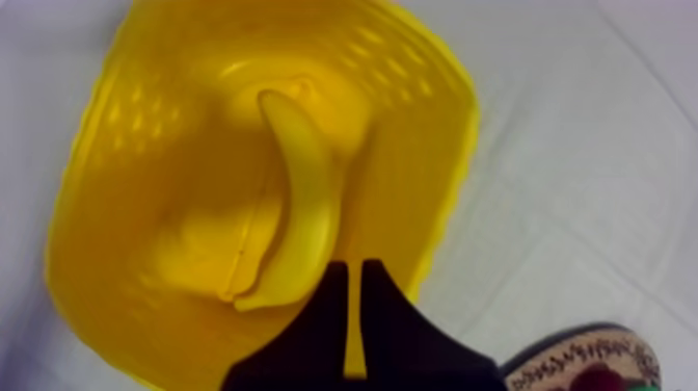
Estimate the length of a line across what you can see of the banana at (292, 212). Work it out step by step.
True size ≈ 14.0 cm
Opposite edges: (281, 305), (305, 113)
Size in the image = √((305 - 281)² + (305 - 113)²) = 193 px
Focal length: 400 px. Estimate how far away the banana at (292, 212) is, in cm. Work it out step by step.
Depth = focal length · true size / size in the image = 400 · 14.0 / 193 = 29.0 cm
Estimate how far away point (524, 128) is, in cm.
32.0
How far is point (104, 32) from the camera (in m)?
0.28
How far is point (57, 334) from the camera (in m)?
0.27
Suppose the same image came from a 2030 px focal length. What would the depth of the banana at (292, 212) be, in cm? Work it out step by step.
Depth = focal length · true size / size in the image = 2030 · 14.0 / 193 = 147.3 cm
